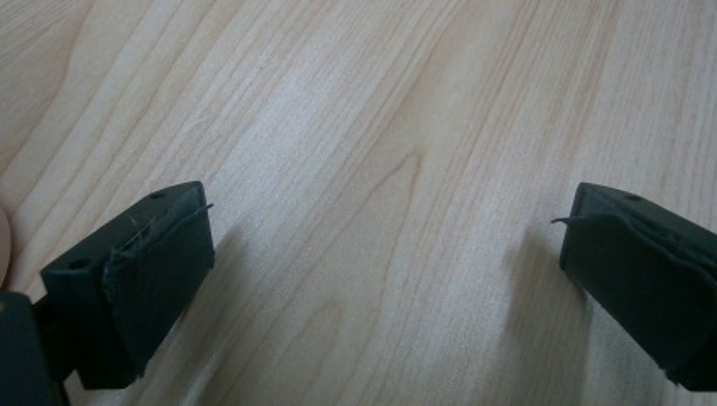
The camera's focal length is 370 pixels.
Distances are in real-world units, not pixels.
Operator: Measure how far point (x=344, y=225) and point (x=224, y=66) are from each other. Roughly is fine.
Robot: About 69mm apart.
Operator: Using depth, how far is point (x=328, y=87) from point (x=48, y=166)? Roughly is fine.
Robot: roughly 87mm
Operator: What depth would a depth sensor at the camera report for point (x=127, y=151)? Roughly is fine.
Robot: Roughly 109mm from the viewpoint.
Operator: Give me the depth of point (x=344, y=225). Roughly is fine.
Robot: I'd say 101mm.
